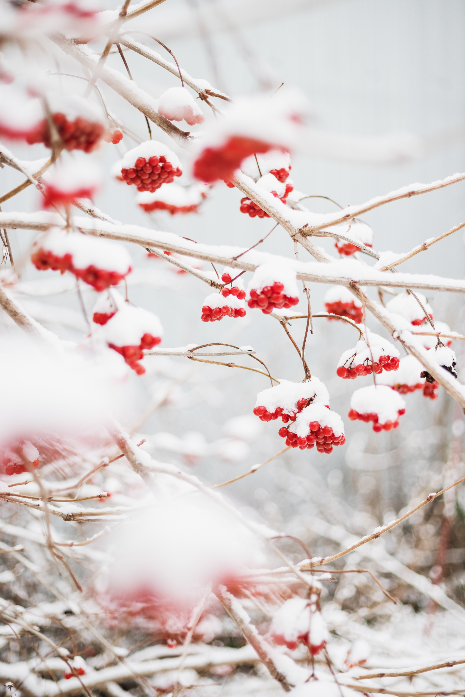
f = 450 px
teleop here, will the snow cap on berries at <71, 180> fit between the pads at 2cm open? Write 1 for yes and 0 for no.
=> 0
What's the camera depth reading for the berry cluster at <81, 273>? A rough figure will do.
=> 44cm.
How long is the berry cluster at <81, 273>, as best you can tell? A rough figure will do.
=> 9cm.
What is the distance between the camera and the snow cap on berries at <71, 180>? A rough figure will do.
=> 40cm.
